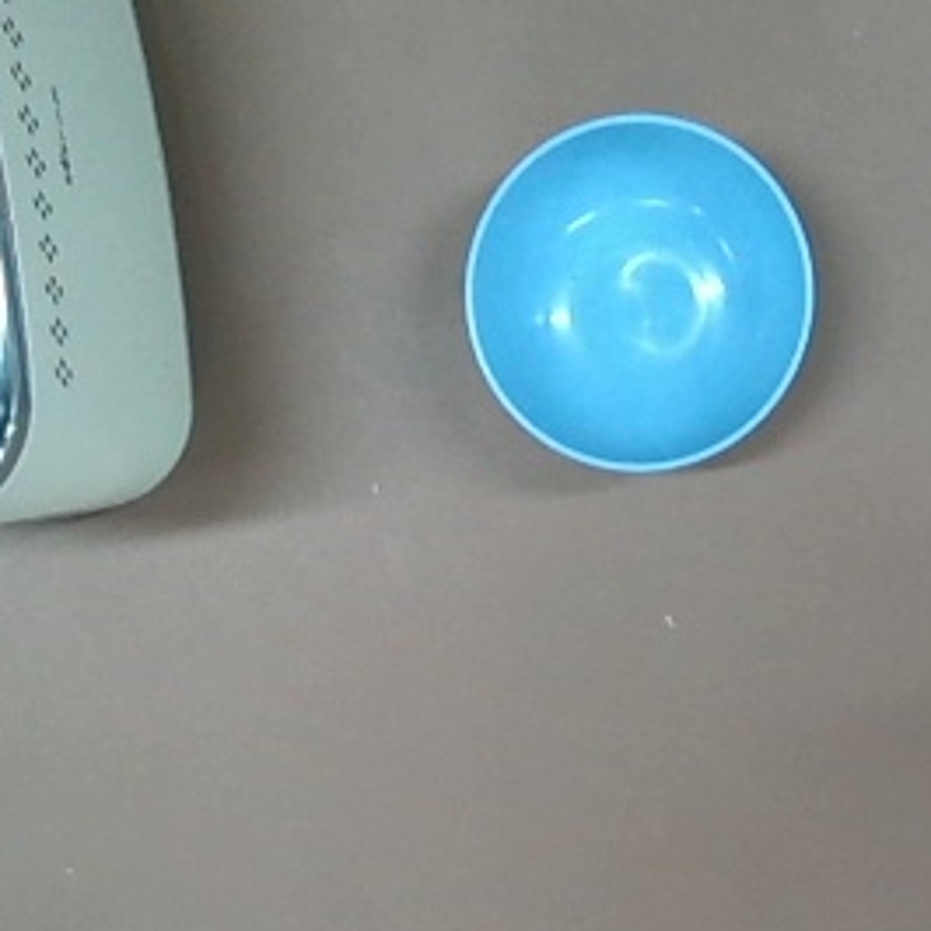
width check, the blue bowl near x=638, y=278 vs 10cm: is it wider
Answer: yes
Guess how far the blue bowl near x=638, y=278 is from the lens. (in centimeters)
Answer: Seen from the camera, the blue bowl near x=638, y=278 lies at a depth of 55.9cm.
